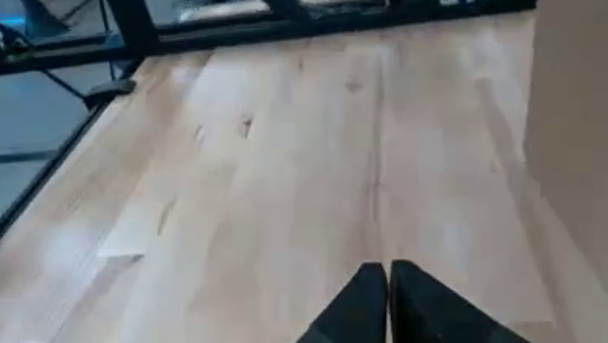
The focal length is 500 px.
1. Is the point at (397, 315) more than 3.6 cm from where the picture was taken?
Yes
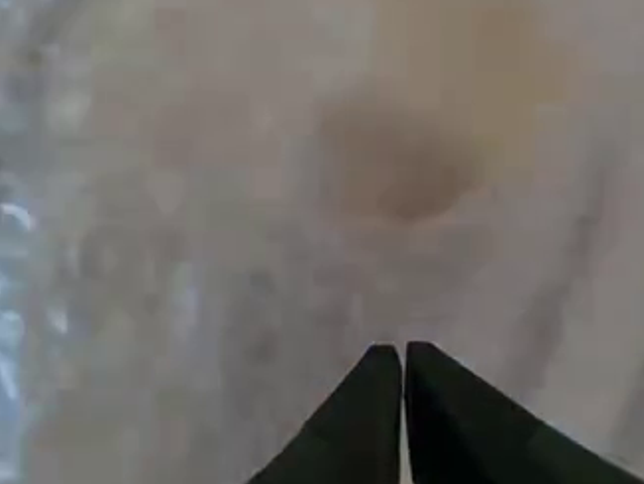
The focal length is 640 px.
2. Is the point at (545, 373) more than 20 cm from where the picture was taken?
No
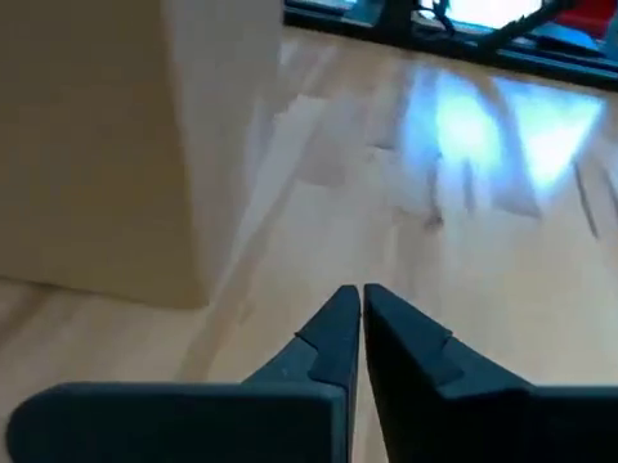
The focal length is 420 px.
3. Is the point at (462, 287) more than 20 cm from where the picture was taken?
Yes
